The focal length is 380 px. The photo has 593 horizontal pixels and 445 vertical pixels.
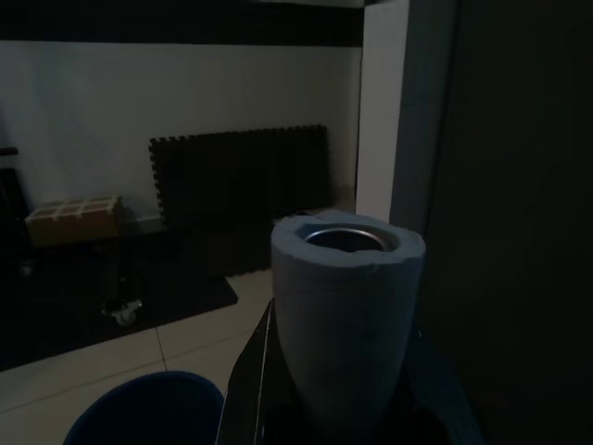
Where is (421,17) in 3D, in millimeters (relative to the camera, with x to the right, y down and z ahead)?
(237, -385, 712)

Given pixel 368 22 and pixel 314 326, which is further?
pixel 368 22

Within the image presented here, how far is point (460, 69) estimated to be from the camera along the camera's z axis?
2.394 feet

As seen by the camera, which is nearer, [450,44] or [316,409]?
[316,409]

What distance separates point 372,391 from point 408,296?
0.017m

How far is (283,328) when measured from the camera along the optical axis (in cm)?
6.6

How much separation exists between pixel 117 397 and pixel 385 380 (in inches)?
29.52

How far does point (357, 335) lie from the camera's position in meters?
0.059

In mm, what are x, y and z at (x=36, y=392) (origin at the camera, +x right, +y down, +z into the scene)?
(-654, 436, 948)

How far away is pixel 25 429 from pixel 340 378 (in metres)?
1.102

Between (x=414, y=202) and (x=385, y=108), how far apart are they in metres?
0.215

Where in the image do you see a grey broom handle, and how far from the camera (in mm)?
(346, 315), 58 mm

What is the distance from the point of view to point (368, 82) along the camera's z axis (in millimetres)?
807

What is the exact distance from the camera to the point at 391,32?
2.376ft

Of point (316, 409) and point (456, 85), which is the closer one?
point (316, 409)

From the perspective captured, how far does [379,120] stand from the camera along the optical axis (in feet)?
2.619

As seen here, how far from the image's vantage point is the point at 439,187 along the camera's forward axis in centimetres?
81.4

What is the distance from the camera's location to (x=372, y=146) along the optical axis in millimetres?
832
